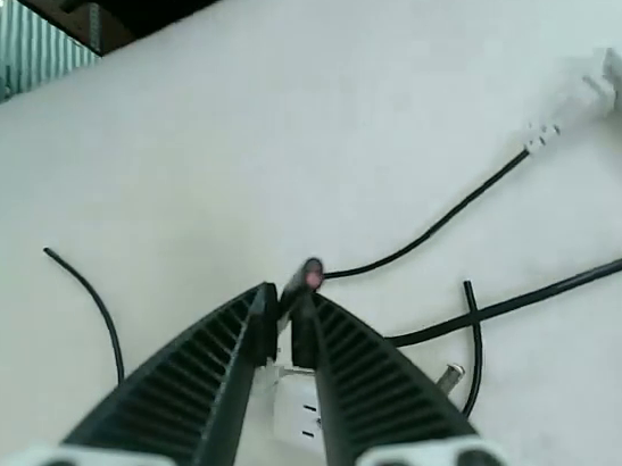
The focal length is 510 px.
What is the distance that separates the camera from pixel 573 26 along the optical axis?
0.247m

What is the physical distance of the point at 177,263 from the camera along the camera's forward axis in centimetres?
31.0

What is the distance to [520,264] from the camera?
0.756 ft

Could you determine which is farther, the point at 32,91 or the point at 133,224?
the point at 32,91

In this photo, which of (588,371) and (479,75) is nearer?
(588,371)

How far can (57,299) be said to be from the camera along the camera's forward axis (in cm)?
34.2

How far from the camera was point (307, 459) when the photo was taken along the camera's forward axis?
24.7 centimetres

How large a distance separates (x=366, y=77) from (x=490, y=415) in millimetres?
185

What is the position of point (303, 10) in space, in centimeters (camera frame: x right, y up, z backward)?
(-0.5, 13.7, -31.9)

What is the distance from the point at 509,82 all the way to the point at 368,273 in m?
0.117

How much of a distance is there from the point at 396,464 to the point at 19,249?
36.8cm

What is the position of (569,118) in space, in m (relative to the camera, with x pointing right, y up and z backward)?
(0.117, 0.052, -0.234)

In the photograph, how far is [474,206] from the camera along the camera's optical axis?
0.245 m

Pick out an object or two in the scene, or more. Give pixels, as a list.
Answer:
- black cable (428, 233)

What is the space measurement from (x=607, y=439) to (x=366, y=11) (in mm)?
247

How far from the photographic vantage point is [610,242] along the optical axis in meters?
0.219

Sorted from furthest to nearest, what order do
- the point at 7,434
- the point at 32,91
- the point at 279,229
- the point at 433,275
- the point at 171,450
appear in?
the point at 32,91 > the point at 7,434 > the point at 279,229 > the point at 433,275 > the point at 171,450

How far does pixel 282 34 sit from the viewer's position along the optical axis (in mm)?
321
